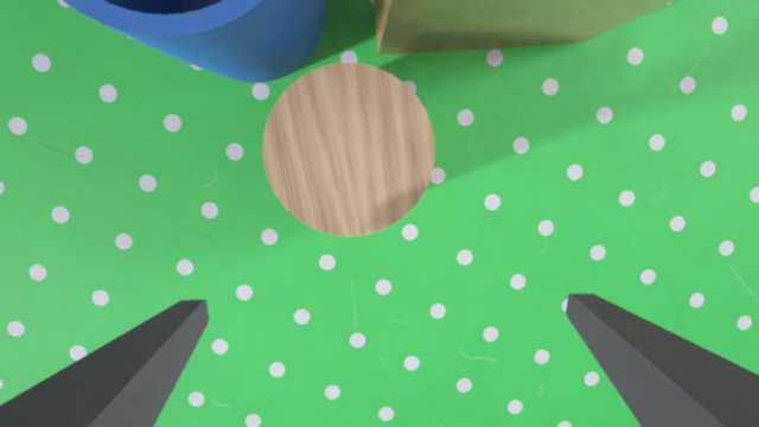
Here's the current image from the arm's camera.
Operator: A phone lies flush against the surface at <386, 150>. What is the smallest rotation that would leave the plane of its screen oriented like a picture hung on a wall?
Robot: Roughly 90°.
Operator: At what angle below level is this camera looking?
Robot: Roughly 81°.
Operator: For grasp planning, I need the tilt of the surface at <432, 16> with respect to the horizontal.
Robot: Roughly 90°.
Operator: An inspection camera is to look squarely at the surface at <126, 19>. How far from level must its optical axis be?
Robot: Roughly 90°.
